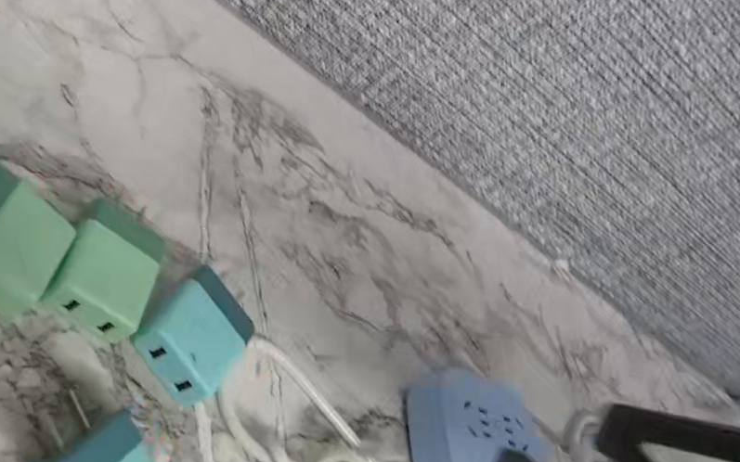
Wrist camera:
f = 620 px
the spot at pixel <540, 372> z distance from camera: 21.8 inches
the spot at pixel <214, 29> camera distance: 15.5 inches
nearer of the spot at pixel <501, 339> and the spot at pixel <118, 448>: the spot at pixel <118, 448>
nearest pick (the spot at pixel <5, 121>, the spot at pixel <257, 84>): the spot at pixel <5, 121>
